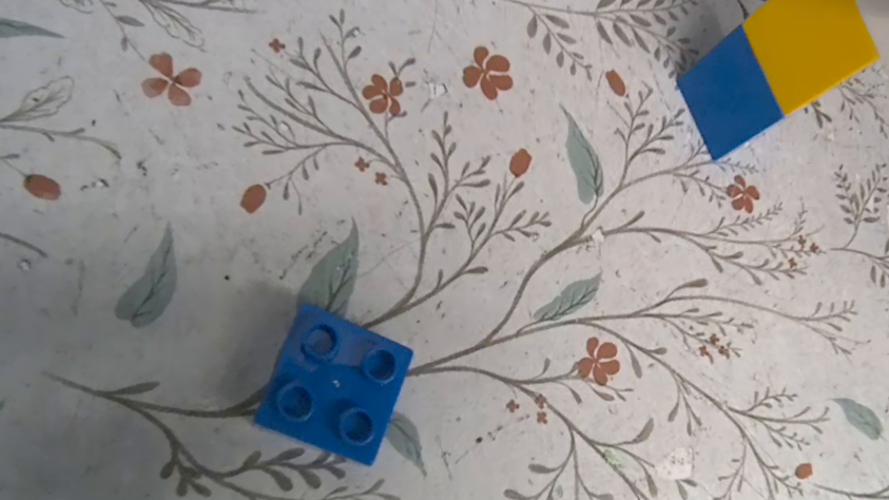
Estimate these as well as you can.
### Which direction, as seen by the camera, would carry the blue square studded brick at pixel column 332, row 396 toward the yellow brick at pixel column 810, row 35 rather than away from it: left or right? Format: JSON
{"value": "right"}

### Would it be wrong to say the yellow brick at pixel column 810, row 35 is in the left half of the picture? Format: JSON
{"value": "yes"}

